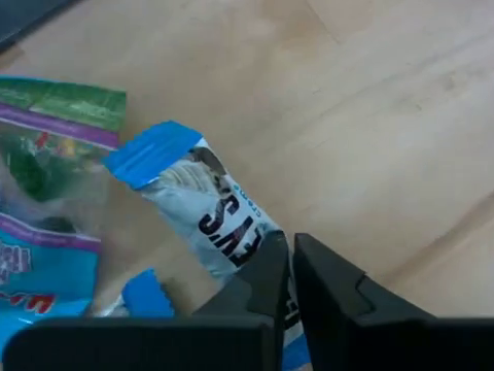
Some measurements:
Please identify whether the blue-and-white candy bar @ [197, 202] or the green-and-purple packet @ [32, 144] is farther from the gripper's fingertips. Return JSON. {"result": "green-and-purple packet"}
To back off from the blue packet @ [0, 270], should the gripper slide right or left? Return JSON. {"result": "right"}
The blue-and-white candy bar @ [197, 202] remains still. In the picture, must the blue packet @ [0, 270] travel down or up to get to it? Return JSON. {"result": "up"}
